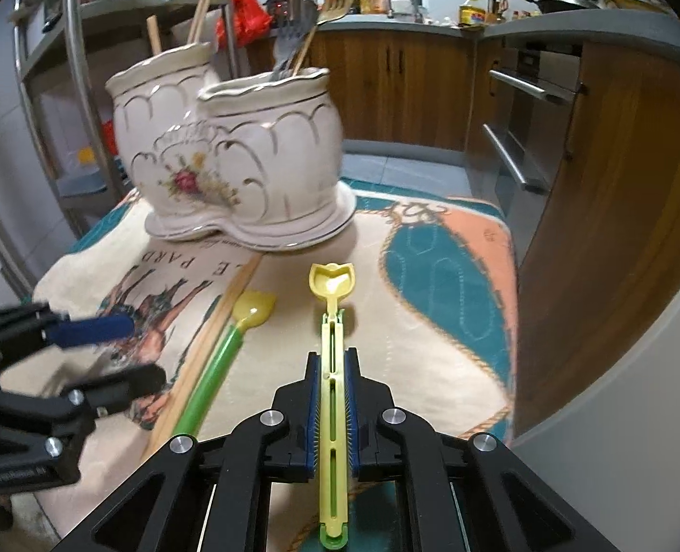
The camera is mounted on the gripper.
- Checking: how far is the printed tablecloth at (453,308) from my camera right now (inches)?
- 6.5 inches
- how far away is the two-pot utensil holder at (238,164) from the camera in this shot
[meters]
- 0.143 meters
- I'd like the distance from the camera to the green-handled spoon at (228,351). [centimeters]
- 14.7 centimeters
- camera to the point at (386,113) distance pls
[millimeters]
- 1374 millimeters
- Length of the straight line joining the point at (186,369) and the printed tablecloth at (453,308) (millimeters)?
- 157 millimeters
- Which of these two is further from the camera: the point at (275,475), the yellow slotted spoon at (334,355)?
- the yellow slotted spoon at (334,355)
